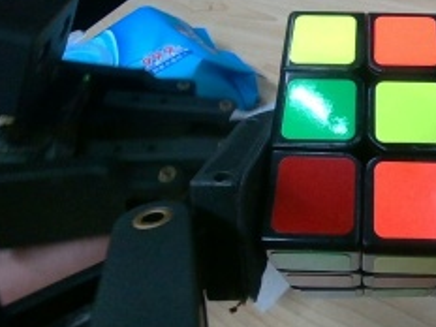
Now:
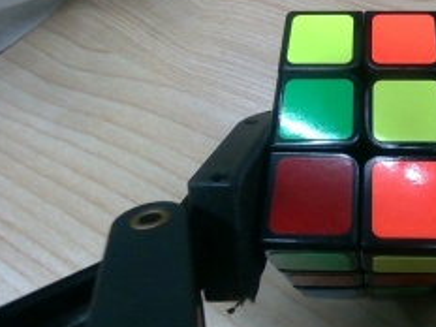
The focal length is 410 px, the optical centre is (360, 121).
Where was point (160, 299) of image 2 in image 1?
on the gripper
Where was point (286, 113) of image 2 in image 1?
moved
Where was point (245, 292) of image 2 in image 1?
on the gripper
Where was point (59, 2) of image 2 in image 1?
hidden
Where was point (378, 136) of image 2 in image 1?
moved
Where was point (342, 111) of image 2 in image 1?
moved
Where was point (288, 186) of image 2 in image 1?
on the gripper
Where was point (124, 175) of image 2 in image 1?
out of view
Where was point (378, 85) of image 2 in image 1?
moved
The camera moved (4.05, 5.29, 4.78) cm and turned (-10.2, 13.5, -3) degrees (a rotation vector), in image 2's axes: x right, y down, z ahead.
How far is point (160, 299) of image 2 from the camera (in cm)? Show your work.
Match in image 1: it moves with the camera, so can't triangulate
Depth ≈ 5.0 cm
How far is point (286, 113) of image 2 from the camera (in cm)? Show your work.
Match in image 1: it moved, so can't triangulate
Depth ≈ 7.5 cm
